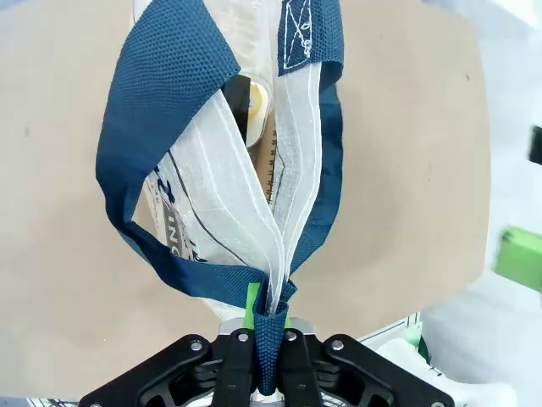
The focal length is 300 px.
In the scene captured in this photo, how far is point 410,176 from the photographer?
19.49 inches

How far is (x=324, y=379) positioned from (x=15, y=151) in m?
0.420

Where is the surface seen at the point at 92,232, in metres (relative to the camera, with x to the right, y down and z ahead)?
(-0.233, 0.017, 0.339)

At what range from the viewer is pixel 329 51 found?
0.103 meters

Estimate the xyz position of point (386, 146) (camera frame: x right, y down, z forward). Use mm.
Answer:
(177, -118, 462)

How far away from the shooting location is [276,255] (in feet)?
0.411

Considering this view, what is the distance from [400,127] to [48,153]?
0.521 m

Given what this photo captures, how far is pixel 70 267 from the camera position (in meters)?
0.335

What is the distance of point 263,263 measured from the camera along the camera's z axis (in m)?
0.130

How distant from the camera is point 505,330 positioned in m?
0.741

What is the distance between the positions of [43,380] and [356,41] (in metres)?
0.727

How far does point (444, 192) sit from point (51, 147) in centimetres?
65.5

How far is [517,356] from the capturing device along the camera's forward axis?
71.2cm

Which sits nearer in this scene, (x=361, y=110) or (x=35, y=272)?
(x=35, y=272)

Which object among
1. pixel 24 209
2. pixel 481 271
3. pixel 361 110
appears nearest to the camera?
pixel 24 209

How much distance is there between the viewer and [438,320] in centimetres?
84.7

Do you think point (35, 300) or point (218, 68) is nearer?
point (218, 68)

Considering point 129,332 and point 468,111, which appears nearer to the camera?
point 129,332

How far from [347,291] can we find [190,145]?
437 mm

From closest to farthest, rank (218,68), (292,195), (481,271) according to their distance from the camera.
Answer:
(218,68) < (292,195) < (481,271)

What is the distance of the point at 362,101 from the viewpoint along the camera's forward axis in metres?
0.431

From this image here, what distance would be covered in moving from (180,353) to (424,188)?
1.725ft

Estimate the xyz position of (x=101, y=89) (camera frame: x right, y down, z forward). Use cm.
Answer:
(-21.5, -15.9, 30.9)
